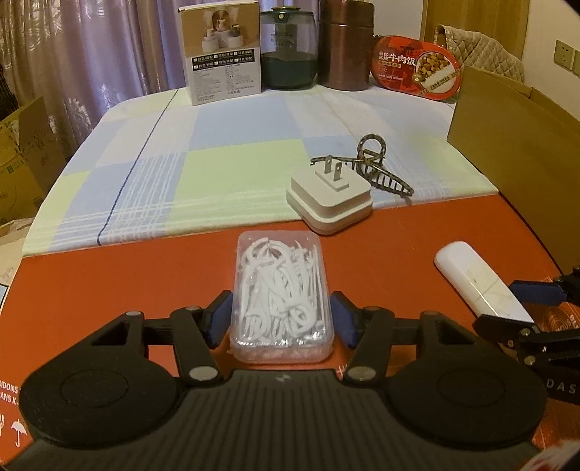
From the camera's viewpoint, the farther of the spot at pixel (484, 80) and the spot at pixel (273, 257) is the spot at pixel (484, 80).
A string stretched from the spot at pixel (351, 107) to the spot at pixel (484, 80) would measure 22.5 centimetres.
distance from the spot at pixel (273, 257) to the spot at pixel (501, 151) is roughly 30.5 centimetres
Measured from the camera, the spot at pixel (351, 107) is 40.7 centimetres away.
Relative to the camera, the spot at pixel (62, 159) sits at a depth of 82.3 centimetres.
